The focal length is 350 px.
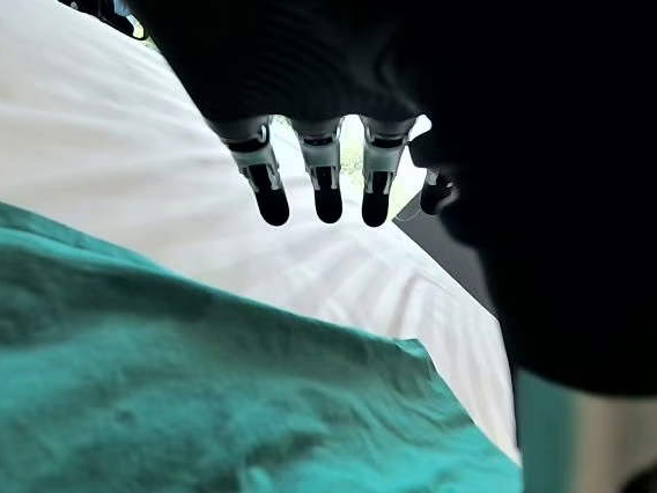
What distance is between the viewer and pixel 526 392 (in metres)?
0.062

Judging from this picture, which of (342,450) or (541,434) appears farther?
(342,450)

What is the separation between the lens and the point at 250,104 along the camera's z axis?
0.081 meters

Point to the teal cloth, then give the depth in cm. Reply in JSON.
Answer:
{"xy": [192, 403], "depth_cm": 9.0}

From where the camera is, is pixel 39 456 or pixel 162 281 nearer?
pixel 39 456

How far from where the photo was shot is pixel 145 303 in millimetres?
95

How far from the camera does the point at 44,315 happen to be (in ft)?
0.273

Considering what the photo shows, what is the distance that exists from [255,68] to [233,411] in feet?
0.274

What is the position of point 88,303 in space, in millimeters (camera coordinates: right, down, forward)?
(-59, 14, 89)

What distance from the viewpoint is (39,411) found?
0.238 ft

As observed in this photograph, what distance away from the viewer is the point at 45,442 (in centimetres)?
7.0

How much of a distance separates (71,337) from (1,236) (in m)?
0.027

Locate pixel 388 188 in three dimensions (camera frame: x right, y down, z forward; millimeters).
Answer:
(26, -26, 152)

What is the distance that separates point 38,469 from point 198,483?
0.032 m

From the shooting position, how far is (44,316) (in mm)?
83

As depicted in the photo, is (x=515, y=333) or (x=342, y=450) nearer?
(x=515, y=333)

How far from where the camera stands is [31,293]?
0.082 metres

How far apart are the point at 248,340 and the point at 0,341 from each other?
5.7 centimetres
